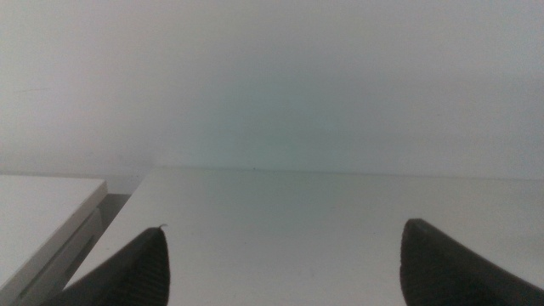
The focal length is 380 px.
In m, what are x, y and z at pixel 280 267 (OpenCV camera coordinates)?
(0.004, 0.124, 0.427)

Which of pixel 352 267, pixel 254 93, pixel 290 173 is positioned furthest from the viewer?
pixel 290 173

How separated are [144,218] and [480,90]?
20.65 inches

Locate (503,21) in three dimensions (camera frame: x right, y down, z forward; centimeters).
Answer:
(32.3, -19.0, 54.8)

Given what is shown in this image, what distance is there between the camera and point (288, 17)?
556mm

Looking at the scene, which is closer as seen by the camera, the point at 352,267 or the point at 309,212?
the point at 352,267

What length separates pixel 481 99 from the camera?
595 millimetres

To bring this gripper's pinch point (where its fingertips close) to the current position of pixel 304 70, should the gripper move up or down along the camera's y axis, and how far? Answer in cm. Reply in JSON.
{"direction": "up", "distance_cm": 15.7}

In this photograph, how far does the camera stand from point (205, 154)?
64.8 cm

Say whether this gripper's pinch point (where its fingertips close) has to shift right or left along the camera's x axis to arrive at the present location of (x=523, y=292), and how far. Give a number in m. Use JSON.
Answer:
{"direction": "right", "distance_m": 0.044}

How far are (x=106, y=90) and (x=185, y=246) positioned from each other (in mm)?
304

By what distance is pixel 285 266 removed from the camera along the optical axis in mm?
429

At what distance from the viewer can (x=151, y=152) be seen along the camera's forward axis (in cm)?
65.0

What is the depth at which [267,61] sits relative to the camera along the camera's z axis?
58.2 centimetres

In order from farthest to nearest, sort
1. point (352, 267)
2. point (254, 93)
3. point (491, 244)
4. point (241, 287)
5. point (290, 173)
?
1. point (290, 173)
2. point (254, 93)
3. point (491, 244)
4. point (352, 267)
5. point (241, 287)

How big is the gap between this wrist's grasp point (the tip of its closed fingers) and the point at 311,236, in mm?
373

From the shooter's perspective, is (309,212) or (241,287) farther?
(309,212)

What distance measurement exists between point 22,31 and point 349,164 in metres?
0.55

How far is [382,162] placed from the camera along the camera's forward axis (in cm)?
64.4

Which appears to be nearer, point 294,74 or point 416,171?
point 294,74

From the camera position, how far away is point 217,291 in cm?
39.0

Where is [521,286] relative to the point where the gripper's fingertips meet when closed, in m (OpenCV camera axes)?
(0.046, -0.002, -0.041)

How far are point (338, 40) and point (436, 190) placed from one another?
279 mm

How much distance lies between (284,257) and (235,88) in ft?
0.93

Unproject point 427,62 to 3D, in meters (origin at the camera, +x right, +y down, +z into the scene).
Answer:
(0.225, -0.138, 0.575)

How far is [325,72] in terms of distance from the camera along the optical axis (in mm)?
586

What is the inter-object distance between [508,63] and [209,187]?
48.5cm
